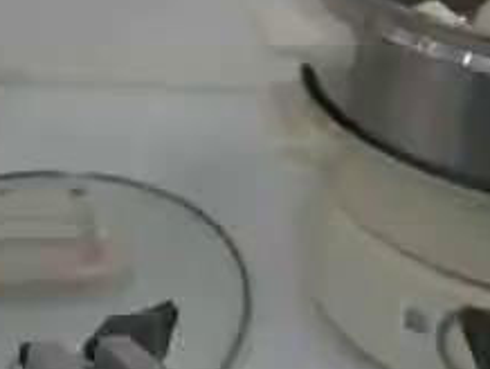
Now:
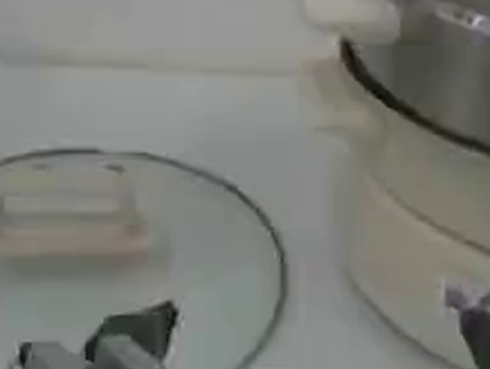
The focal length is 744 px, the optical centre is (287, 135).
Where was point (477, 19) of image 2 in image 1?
[432, 44]
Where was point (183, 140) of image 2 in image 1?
[147, 161]
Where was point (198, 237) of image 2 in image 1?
[162, 260]
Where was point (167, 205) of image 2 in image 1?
[130, 228]
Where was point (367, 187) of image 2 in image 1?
[329, 209]
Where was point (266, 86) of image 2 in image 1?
[232, 106]
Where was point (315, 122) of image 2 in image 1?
[276, 145]
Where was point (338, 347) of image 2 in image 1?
out of view
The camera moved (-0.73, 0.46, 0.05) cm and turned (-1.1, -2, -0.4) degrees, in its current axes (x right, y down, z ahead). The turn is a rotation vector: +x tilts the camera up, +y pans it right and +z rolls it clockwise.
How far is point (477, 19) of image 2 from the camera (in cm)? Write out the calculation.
In image 1: (432, 44)
Lens distortion: small
Corrected for the turn = (432, 44) rotated by (1.1, 2, 0.4) degrees = (460, 30)
Shift in x = 460 - 477 = -17 px
Pixels from centre = 460 - 287 = 173 px
Depth = (focal length * move right - pixels from centre * move ahead) / shift = (744 * (-0.73) - 173 * 0.05) / (-17) = (-543.12 - 8.65) / (-17) = -551.77 / (-17) = 32.5 cm
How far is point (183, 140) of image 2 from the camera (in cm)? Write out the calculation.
In image 1: (147, 161)
Lens distortion: small
Corrected for the turn = (147, 161) rotated by (1.1, 2, 0.4) degrees = (174, 146)
Shift in x = 174 - 183 = -9 px, too small to triangulate
Depth: about 64.6 cm
